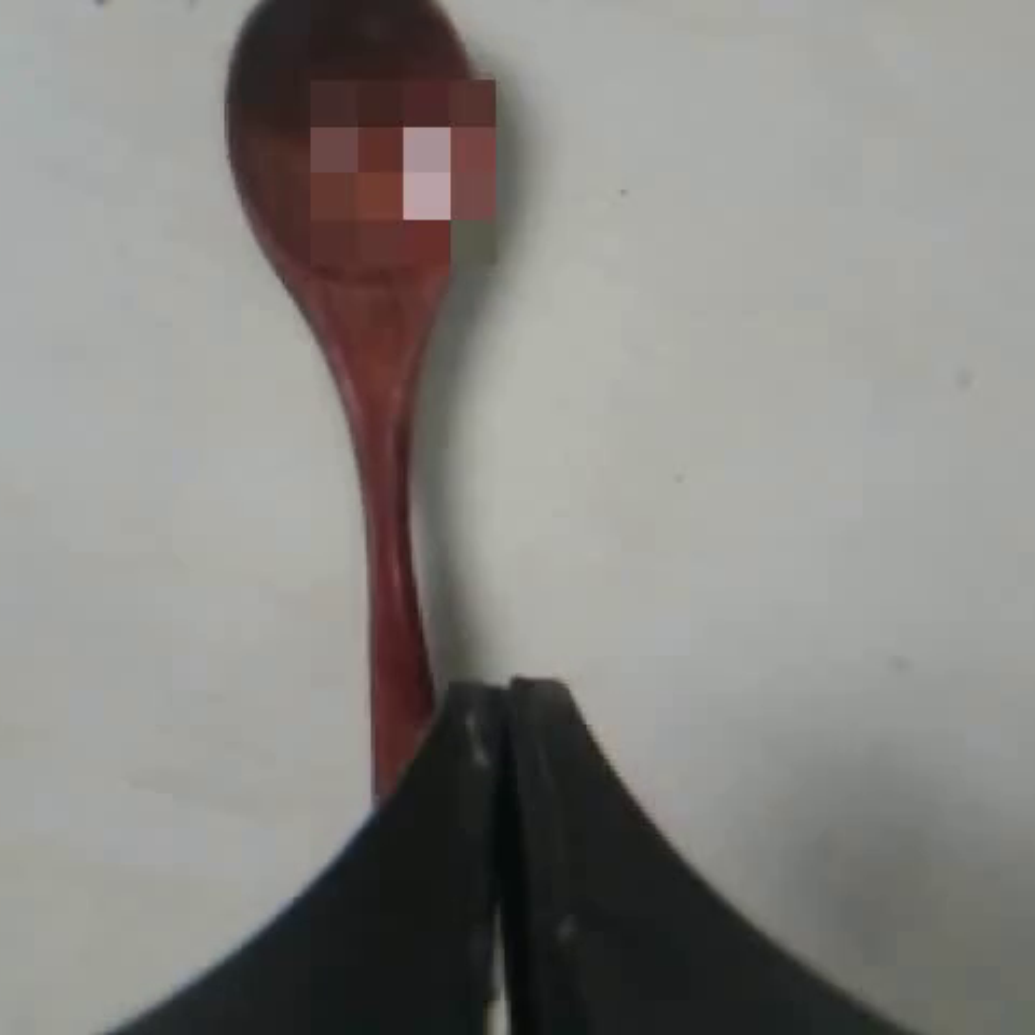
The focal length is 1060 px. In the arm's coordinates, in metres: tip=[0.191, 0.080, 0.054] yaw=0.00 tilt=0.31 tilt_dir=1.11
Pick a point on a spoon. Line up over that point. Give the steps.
Spoon: at (348, 87)
Where the gripper would land: (451, 624)
Error right in the picture ≈ -0.019 m
Error up in the picture ≈ 0.087 m
Picture right, in the arm's axes = (cos(yaw), sin(yaw)) = (cos(0.00), sin(0.00)) = (1.000, 0.000)
Picture up, in the arm's axes = (-sin(yaw), cos(yaw)) = (0.000, 1.000)
Move = error right × picture right + error up × picture up = -0.019 × (1.000, 0.000) + 0.087 × (0.000, 1.000) = (-0.019, 0.087) m
Target = tip + move = (0.191, 0.080) + (-0.019, 0.087) = (0.172, 0.167) m
Length of the move = √((-0.019)² + 0.087²) = 0.089 m
Lined up already (within 0.02 m)? 0.089 ≥ 0.02, so no
